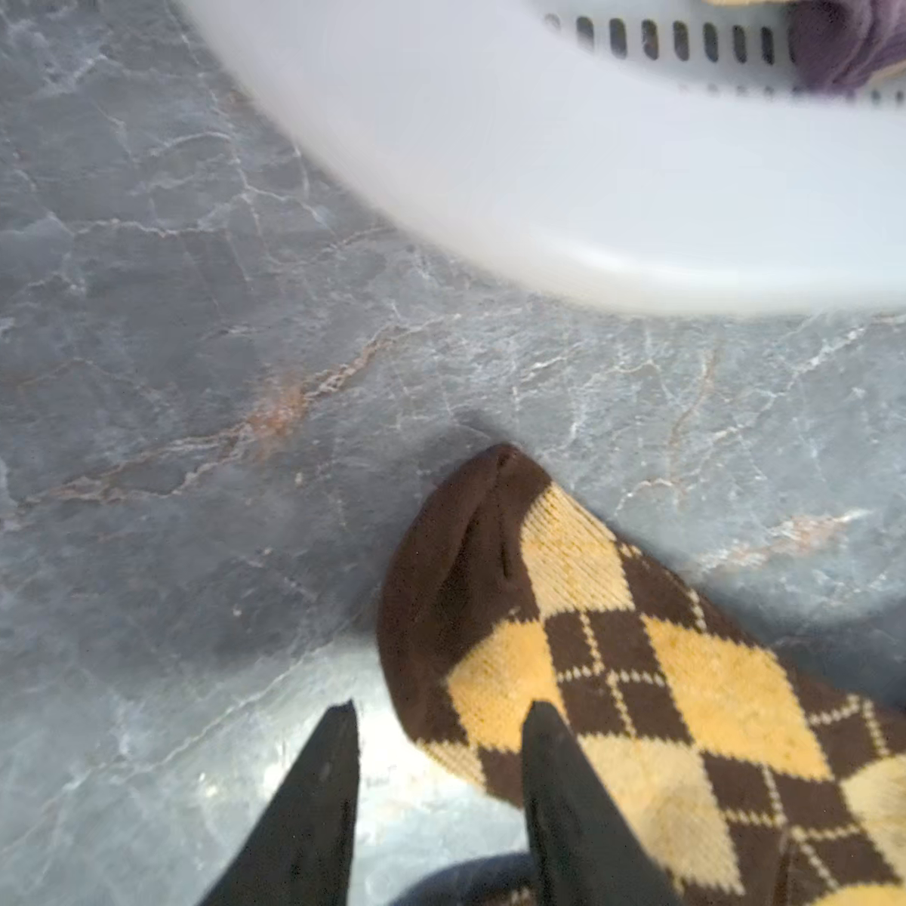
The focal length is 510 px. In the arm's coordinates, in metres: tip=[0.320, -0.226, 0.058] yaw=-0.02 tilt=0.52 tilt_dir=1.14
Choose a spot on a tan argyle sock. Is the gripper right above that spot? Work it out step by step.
Tan argyle sock: at (788, 794)
Going straight down, the gripper lands at: (396, 655)
Offset right in the image: about 0.116 m
Offset up in the image: about -0.046 m
Image right, in the arm's axes = (cos(yaw), sin(yaw)) = (cos(-0.02), sin(-0.02)) = (1.000, -0.020)
Image up, in the arm's axes = (-sin(yaw), cos(yaw)) = (0.020, 1.000)
Move = offset right * image right + offset up * image up = 0.116 * (1.000, -0.020) + (-0.046) * (0.020, 1.000) = (0.115, -0.048) m
Goal = tip + move = (0.320, -0.226) + (0.115, -0.048) = (0.435, -0.274) m
Length of the move = sqrt(0.115^2 + (-0.048)^2) = 0.125 m
Lined up (within 0.02 m)? 0.125 >= 0.02, so no
